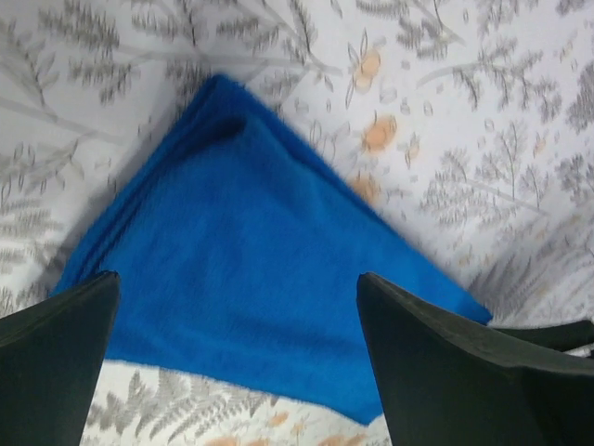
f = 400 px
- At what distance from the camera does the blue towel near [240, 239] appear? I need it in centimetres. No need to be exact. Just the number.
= 20
